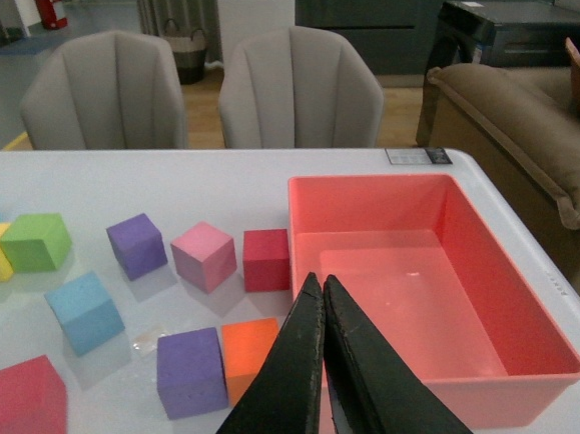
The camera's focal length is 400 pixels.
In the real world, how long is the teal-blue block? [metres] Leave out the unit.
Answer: 0.084
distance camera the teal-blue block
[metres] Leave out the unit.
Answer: 0.440
